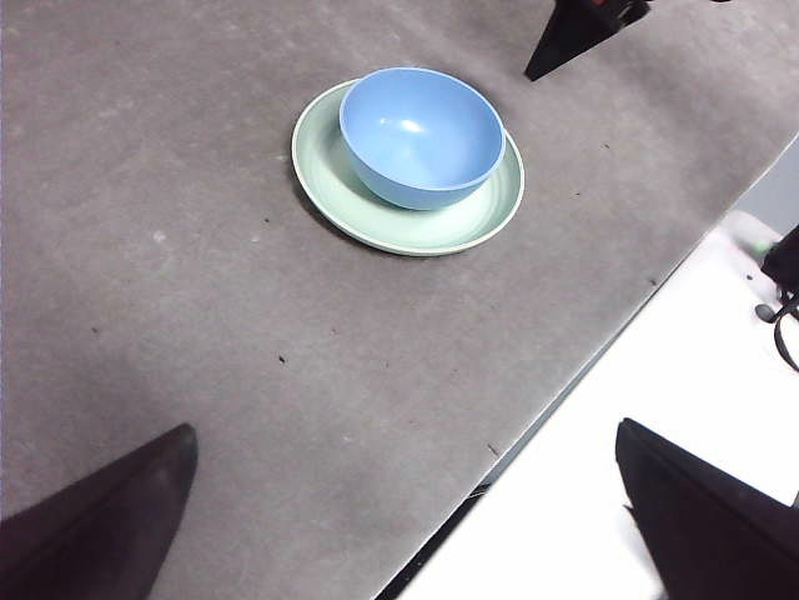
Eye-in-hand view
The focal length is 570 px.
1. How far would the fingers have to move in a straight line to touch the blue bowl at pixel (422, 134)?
The blue bowl at pixel (422, 134) is located 0.433 metres from the end effector's fingertips.
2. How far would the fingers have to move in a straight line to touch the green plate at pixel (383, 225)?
The green plate at pixel (383, 225) is located 0.350 metres from the end effector's fingertips.
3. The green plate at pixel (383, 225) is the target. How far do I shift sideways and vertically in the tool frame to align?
To line the gripper up with the green plate at pixel (383, 225) in its own frame, it should move 0.021 metres to the left and 0.033 metres down.
